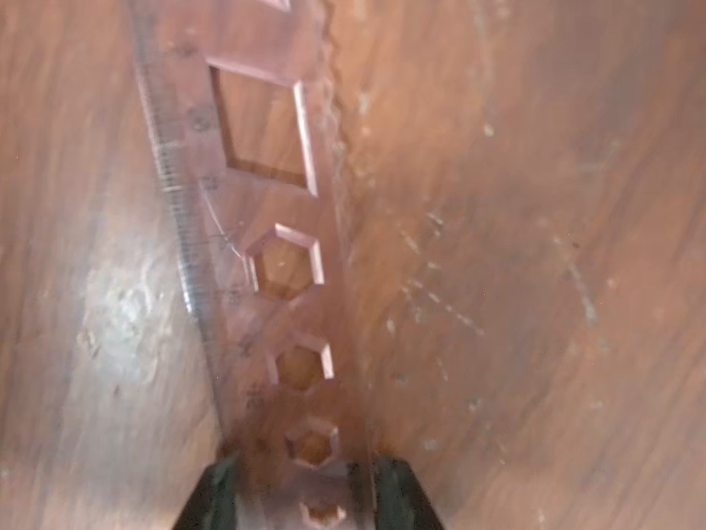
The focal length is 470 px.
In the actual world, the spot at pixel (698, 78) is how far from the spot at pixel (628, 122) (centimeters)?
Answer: roughly 1.3cm
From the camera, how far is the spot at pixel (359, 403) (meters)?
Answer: Somewhere near 0.093m.
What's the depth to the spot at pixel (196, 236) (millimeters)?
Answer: About 80mm from the camera.
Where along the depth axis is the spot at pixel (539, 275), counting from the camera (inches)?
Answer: 3.5in, roughly.
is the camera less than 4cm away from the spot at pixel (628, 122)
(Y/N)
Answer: N
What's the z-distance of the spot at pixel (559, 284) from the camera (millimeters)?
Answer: It's 91mm away.
